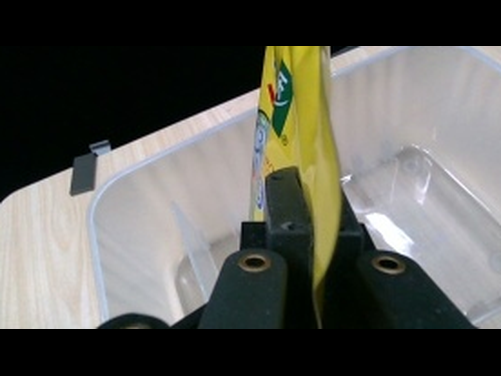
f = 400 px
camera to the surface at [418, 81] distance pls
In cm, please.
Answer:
About 25.6 cm.
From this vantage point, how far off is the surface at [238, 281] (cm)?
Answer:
About 6.6 cm.
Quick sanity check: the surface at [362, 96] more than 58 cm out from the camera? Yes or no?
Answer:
No.
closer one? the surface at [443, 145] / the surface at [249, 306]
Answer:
The surface at [249, 306].
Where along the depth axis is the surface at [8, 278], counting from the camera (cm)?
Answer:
About 31.1 cm.
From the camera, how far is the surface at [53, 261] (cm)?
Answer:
About 31.2 cm.
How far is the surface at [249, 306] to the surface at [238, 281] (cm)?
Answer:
About 0.7 cm.
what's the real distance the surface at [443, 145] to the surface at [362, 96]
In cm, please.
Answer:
About 7.8 cm.
